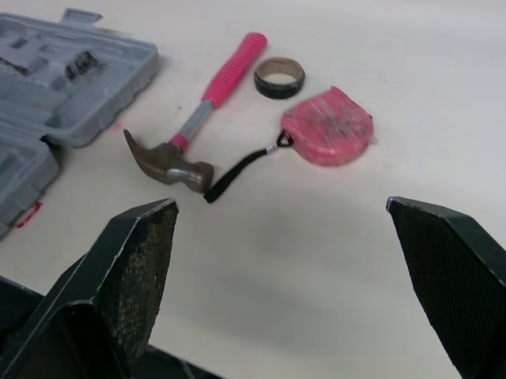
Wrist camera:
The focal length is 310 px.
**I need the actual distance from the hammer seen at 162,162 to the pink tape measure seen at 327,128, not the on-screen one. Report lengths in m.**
A string stretched from the hammer seen at 162,162 to the pink tape measure seen at 327,128 would measure 0.117 m.

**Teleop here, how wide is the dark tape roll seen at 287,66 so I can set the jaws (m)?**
Side to side, the width of the dark tape roll seen at 287,66 is about 0.041 m.

